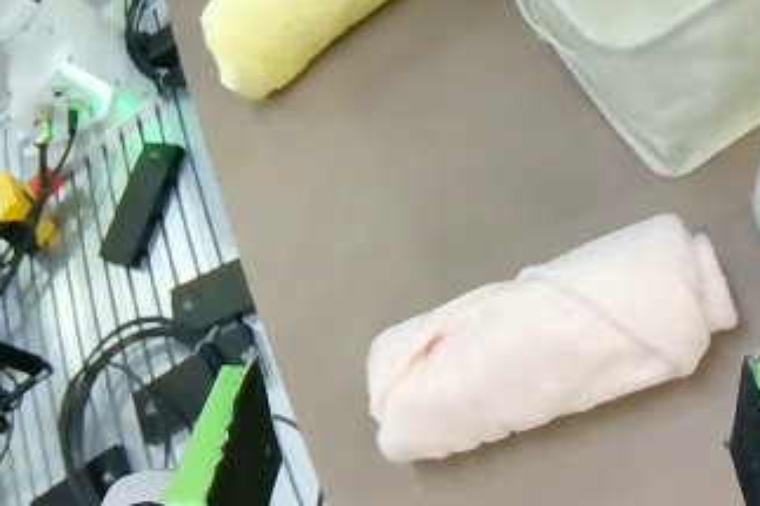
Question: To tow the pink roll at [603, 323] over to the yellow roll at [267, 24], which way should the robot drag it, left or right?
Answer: left

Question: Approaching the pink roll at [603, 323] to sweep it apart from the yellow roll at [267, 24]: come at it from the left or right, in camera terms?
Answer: left

